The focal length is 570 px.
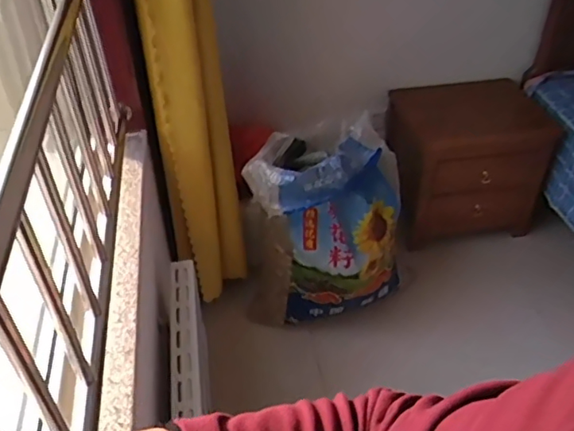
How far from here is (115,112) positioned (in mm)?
1378

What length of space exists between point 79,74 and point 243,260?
858 millimetres

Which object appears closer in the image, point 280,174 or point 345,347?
point 280,174

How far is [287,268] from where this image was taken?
1734 mm

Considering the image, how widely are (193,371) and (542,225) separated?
4.756 feet

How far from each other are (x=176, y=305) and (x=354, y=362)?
0.906 metres

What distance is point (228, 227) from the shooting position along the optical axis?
178.3cm

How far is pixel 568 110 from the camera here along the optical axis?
194.2cm

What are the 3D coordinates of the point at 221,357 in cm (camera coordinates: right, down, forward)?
(-22.1, 47.7, 192.6)

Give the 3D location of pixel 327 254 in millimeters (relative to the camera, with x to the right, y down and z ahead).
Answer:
(115, 110, 1607)

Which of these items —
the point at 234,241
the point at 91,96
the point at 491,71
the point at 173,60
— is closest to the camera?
the point at 91,96

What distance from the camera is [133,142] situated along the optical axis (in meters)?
1.443

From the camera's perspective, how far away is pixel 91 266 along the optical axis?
1.047m

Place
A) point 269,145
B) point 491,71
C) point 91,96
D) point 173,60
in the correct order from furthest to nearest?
1. point 491,71
2. point 269,145
3. point 173,60
4. point 91,96

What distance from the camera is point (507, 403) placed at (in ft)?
1.059

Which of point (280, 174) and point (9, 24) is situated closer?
point (9, 24)

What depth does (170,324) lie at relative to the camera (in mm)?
1329

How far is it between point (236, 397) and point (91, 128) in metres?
1.106

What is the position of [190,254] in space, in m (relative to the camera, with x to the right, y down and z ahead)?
(-0.291, 0.116, 1.722)

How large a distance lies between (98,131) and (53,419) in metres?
0.730

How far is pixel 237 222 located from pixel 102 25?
0.713 metres

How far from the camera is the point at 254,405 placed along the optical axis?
1.981 metres

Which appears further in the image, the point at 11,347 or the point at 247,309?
the point at 247,309
